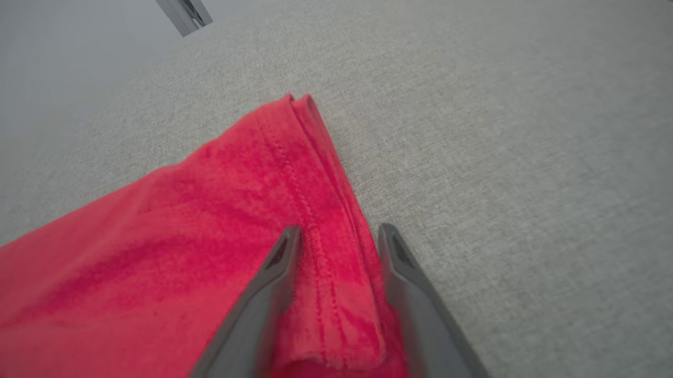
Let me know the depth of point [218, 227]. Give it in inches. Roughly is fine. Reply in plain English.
From the viewpoint of this photo, point [218, 227] is 4 in away.
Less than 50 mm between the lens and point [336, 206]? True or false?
false
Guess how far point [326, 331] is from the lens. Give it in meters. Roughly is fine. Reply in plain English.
Seen from the camera, point [326, 331] lies at a depth of 0.08 m.
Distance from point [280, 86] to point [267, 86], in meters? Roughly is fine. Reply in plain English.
Straight-line distance, point [267, 86] to point [280, 86]: 0.01 m.
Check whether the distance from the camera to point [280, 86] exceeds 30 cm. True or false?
false
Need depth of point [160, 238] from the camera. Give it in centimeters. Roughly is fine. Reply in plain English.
The distance between the lens and point [160, 238] is 10 cm.
